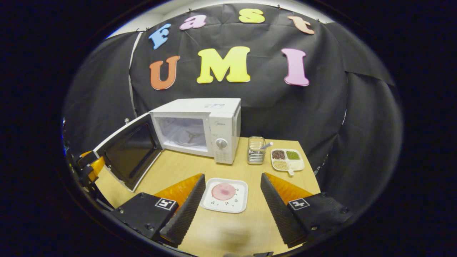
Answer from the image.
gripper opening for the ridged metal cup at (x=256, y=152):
3.2 inches
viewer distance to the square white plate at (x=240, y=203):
11.7 inches
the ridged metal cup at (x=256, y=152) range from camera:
19.7 inches
